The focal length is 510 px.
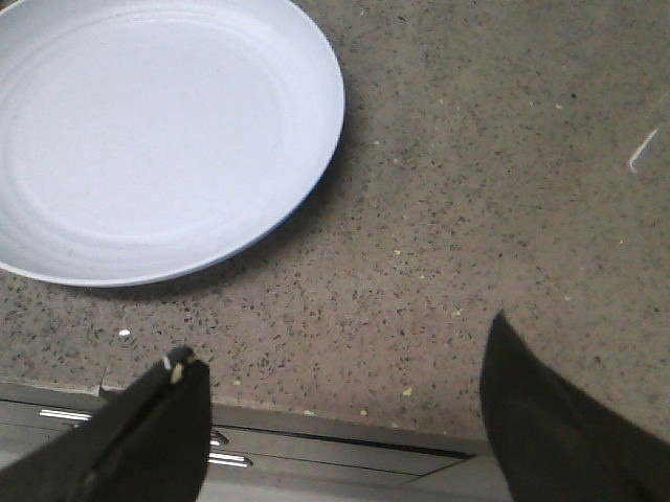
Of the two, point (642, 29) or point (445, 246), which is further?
point (642, 29)

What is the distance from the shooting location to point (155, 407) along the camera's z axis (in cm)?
8.8

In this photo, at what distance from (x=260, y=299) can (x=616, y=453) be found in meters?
0.205

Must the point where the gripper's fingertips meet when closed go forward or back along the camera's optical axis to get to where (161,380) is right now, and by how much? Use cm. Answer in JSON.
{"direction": "back", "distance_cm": 2.1}

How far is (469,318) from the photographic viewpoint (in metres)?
0.257

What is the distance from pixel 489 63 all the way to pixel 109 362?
11.36 inches

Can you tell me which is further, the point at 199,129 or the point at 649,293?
the point at 199,129

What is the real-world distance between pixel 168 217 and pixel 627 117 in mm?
282

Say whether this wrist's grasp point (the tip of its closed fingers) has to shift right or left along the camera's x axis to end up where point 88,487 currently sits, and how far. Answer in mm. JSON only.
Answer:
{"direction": "left", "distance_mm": 34}

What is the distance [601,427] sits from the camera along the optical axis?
77 millimetres

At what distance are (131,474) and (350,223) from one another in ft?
0.699

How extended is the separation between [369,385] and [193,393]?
148mm

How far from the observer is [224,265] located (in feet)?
0.885

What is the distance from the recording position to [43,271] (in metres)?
0.240

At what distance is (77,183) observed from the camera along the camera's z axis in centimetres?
28.7

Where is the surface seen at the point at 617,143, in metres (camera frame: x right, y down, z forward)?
(0.171, -0.057, 0.312)

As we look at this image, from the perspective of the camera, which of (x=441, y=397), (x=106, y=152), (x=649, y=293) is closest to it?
(x=441, y=397)

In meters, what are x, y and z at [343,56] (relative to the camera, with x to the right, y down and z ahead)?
(0.008, -0.121, 0.343)

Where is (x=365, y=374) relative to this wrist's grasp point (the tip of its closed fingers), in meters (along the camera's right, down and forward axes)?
(0.013, 0.032, 0.127)

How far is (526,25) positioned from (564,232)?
6.47 inches

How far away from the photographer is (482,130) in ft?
1.032

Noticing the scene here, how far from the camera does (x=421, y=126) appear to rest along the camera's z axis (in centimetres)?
31.6

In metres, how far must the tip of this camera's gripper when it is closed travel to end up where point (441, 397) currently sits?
0.138

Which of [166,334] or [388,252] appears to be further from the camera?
[388,252]

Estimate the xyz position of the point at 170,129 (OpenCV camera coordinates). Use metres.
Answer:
(-0.095, -0.065, 0.305)

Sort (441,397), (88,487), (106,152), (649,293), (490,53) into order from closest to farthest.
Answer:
(88,487)
(441,397)
(649,293)
(106,152)
(490,53)

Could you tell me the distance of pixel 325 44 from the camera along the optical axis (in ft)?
0.995
